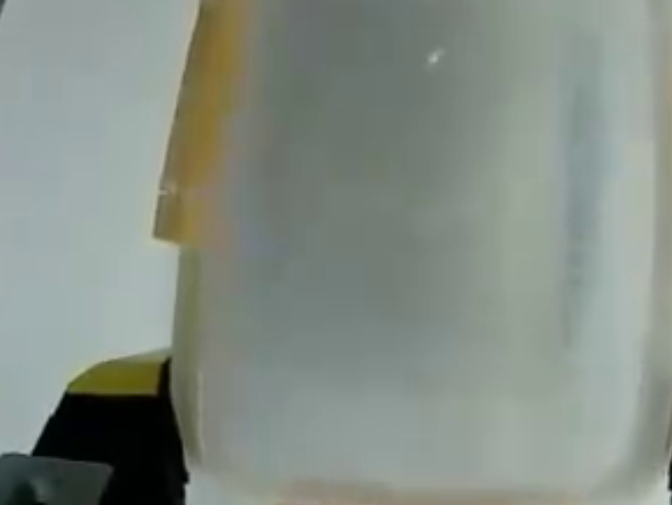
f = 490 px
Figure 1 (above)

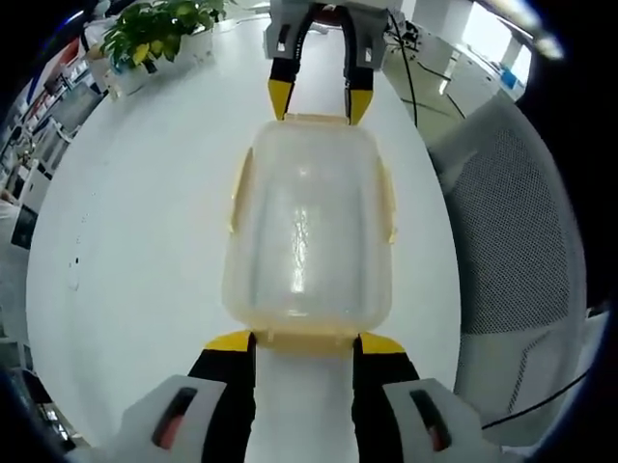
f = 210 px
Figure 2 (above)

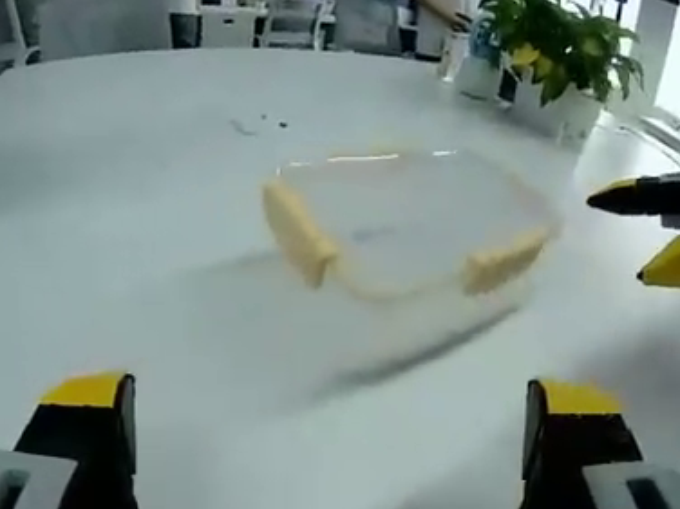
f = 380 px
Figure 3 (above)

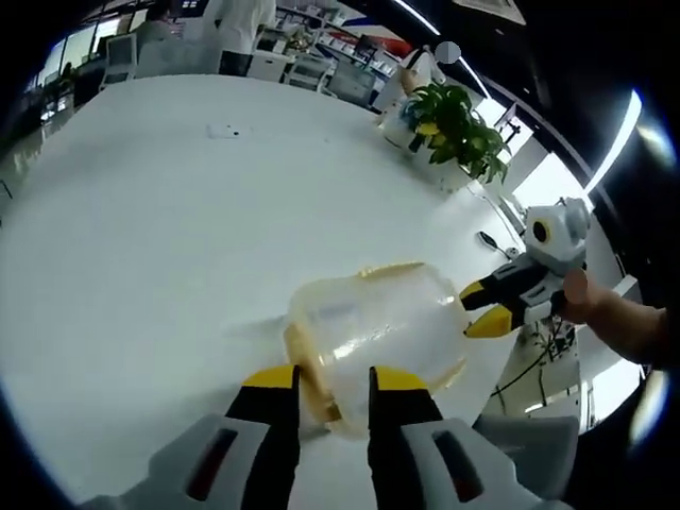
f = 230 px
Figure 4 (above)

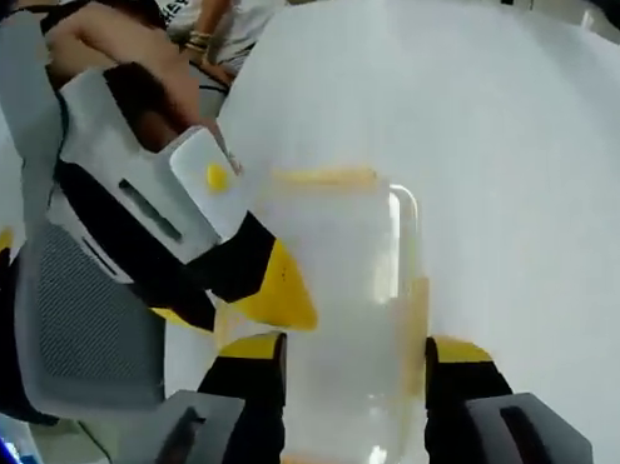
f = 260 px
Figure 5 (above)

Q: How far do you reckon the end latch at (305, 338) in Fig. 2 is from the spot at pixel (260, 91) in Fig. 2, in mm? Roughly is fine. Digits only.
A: 382
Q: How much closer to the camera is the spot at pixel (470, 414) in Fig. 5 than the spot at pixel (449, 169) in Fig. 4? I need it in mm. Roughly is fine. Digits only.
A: 524
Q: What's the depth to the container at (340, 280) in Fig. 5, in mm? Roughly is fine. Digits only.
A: 204
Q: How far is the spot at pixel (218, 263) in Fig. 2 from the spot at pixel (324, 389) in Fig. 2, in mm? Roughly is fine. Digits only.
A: 165
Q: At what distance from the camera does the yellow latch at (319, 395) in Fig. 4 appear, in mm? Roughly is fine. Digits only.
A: 105
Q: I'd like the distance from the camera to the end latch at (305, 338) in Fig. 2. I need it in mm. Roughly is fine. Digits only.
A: 106
